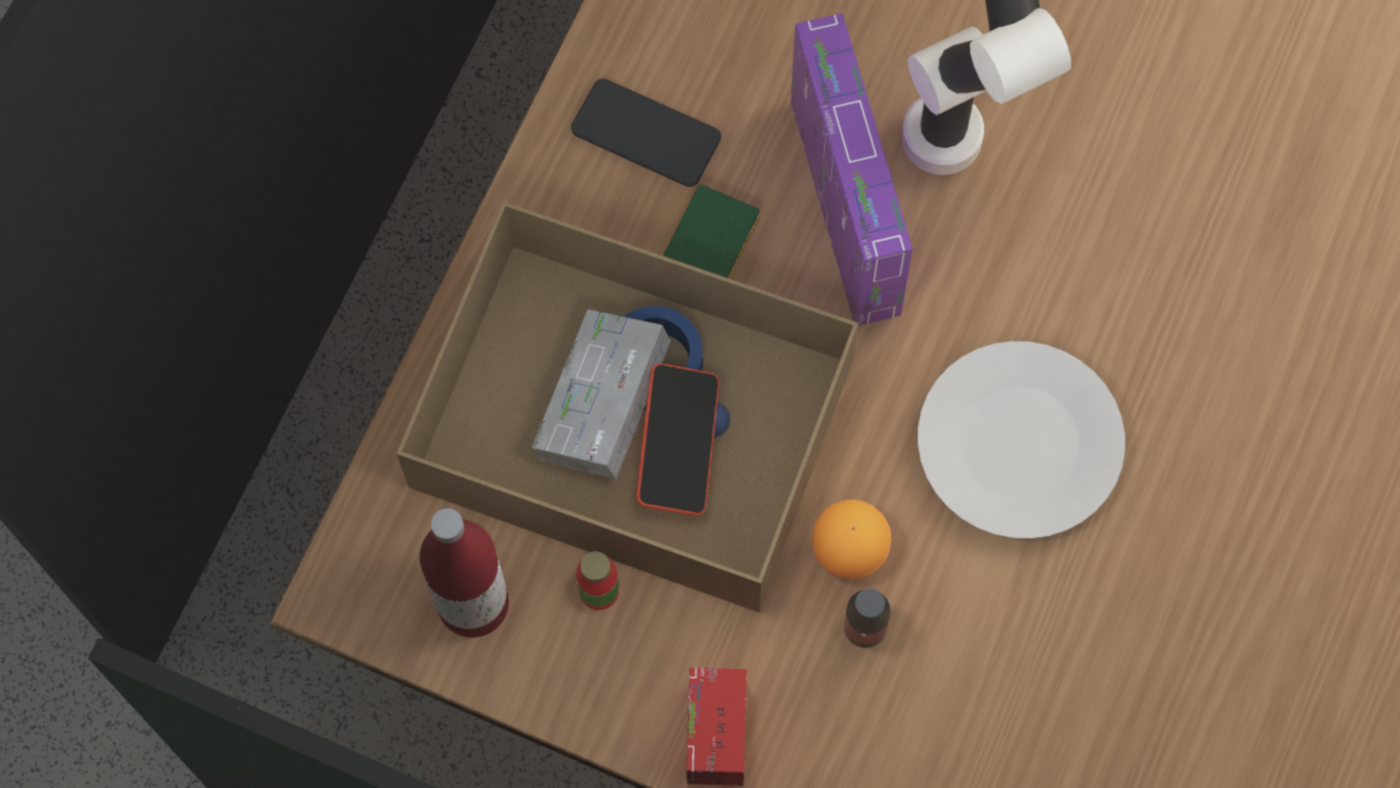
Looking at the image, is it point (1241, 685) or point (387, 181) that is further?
point (387, 181)

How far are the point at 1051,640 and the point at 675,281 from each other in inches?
21.73

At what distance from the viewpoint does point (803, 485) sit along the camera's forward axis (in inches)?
116.10

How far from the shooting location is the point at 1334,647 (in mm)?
2935

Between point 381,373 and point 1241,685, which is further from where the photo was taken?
point 381,373

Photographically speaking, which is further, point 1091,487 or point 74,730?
point 74,730

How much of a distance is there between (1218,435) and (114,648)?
4.010 feet

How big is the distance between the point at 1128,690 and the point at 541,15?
1551mm

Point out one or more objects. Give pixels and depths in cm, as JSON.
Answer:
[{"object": "sponge", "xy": [713, 232], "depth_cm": 305.8}]

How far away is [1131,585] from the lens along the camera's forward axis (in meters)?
2.958

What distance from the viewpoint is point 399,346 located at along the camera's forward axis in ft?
12.674

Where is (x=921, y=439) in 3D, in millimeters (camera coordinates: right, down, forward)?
(237, 49, 2994)

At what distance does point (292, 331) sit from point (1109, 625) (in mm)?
1284

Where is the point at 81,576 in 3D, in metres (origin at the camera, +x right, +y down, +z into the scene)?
(-0.728, 0.215, 3.292)

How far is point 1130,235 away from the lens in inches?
121.52

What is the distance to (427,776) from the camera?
366.9 centimetres

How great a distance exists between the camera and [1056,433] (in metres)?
3.009

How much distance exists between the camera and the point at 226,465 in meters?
3.670
